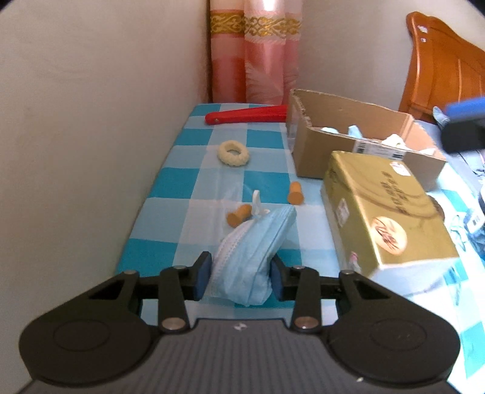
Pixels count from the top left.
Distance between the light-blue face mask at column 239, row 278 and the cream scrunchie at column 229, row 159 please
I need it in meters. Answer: 0.180 m.
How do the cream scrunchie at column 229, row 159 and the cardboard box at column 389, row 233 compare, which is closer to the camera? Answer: The cardboard box.
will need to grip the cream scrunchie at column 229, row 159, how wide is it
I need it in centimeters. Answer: 4.1 cm.
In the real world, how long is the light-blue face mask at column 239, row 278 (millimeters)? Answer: 63 mm.
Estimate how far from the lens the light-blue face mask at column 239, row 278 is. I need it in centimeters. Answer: 12.9 cm.
